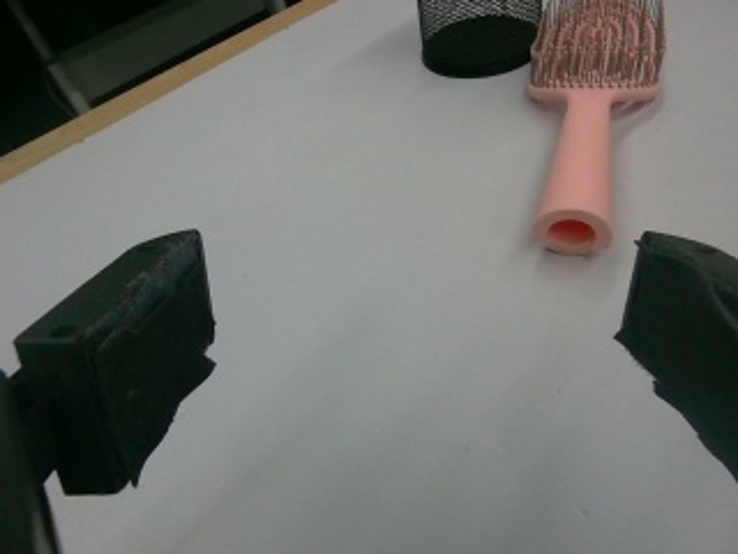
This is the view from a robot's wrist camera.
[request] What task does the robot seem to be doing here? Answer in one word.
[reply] Grasping
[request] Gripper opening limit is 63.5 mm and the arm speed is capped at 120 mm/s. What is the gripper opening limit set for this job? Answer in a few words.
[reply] 63.5 mm
[request] What's the depth to the brush handle at column 575, row 174? Round it.
[reply] about 20 centimeters
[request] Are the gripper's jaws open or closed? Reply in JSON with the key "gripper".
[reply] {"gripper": "open"}
[request] Tell me the distance between the spot at column 732, row 114 and the brush handle at column 575, row 174. Round it.
[reply] about 12 centimeters
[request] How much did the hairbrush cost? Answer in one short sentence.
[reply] I can't tell its price from the photo.
